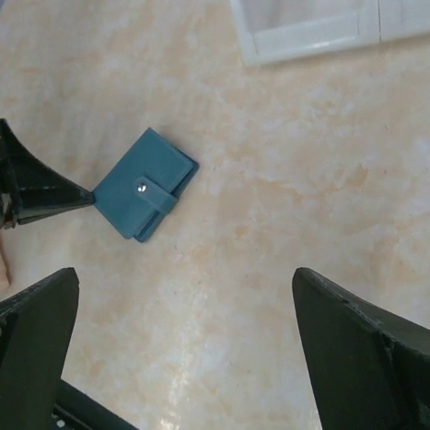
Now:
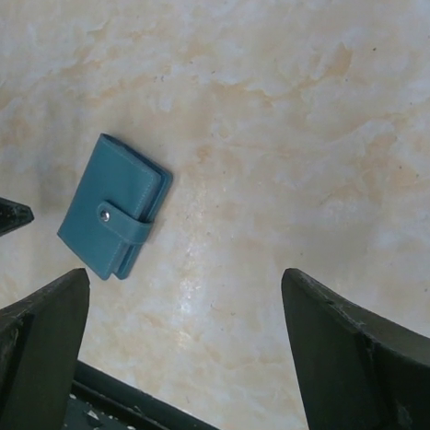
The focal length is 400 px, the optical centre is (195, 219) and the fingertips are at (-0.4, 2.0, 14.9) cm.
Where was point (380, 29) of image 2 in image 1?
[390, 157]
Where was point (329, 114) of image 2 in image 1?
[347, 214]
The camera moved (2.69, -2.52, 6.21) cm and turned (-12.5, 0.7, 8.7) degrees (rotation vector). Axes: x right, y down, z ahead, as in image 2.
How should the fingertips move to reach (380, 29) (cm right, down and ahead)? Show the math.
In image 1: (390, 157)
Lens distortion: small
Without the rotation = (390, 157) rotated by (12.5, -0.7, -8.7) degrees = (378, 33)
Parallax in y = 33 - 29 = 4 px, too small to triangulate
Depth ~ 24.3 cm
Right of the camera ~ 11.4 cm
Down from the camera ~ -11.8 cm
Offset = (right, down, depth) - fingertips = (11.4, -11.8, 24.3) - (-0.4, 2.0, 14.9) = (11.8, -13.8, 9.4) cm
Would closing now pinch that exact spot? no
